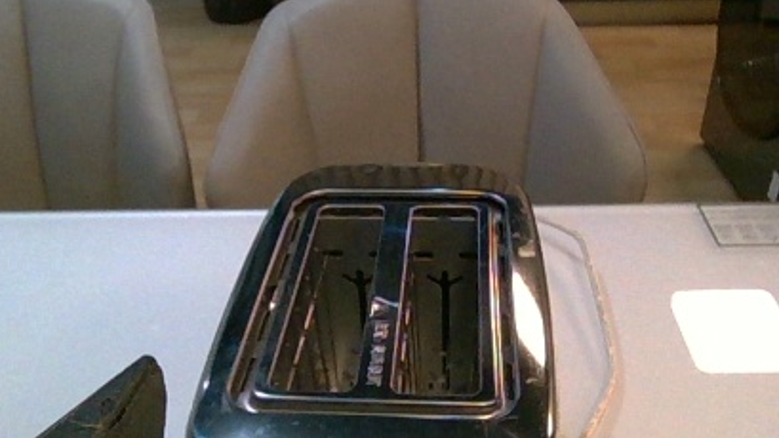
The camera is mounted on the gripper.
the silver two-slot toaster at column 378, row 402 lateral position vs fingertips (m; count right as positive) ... -0.023
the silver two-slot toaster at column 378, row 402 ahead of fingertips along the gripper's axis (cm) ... 15.3
